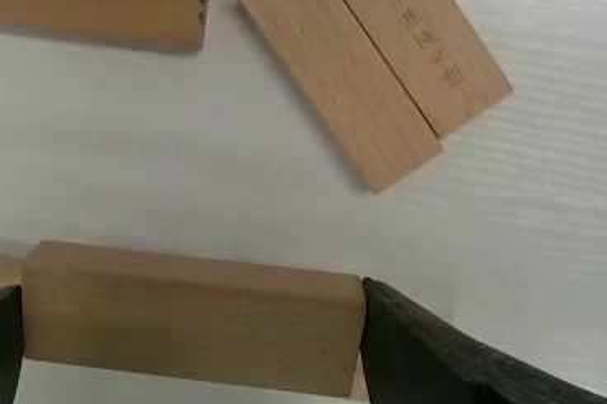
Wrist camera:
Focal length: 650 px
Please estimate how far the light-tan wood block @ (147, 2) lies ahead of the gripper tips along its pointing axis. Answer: 9.9 centimeters
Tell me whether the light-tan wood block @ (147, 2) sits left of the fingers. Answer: yep
